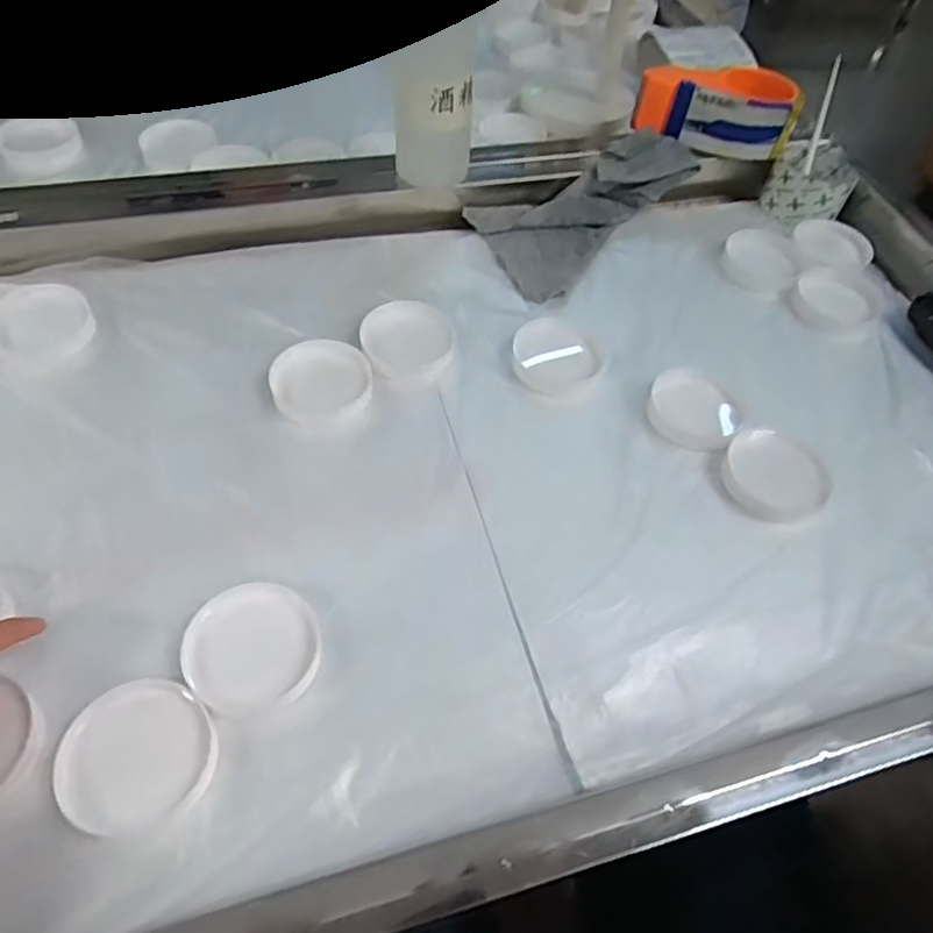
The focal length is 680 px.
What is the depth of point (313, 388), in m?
0.525
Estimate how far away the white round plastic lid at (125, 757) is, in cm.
36.7
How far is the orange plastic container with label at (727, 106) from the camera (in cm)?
70.9
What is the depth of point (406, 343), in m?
0.564
